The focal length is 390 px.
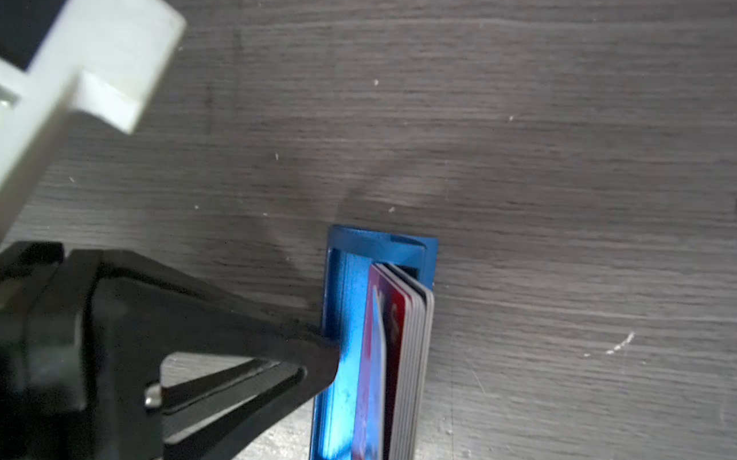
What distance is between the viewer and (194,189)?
0.184 meters

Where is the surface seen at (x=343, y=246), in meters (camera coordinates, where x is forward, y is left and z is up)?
(0.146, 0.009, -0.007)

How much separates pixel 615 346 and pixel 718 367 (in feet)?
0.119

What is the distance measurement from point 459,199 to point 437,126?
0.028m

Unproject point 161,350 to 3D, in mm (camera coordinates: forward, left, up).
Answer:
(101, 53, -30)

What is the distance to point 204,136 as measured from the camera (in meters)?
0.182

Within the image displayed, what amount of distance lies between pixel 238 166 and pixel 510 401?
5.90 inches

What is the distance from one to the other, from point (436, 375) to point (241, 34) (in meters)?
0.158

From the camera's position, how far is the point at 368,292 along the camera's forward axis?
0.468 ft

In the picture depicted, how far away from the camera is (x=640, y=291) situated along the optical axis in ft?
0.451

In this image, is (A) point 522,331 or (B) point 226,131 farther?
(B) point 226,131

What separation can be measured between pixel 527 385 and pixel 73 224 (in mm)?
225

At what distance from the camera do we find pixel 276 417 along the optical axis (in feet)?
0.430

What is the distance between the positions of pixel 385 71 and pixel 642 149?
100 millimetres

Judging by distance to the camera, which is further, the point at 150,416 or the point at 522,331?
the point at 522,331

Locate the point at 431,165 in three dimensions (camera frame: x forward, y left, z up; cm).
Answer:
(15.6, -2.5, 2.3)

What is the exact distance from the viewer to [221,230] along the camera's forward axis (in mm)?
181

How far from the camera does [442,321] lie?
0.156 m

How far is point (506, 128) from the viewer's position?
0.488 ft

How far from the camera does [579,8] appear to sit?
14.2cm

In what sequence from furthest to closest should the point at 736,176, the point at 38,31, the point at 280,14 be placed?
1. the point at 280,14
2. the point at 736,176
3. the point at 38,31

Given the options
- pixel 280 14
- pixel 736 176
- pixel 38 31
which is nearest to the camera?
pixel 38 31

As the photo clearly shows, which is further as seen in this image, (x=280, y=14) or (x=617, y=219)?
(x=280, y=14)
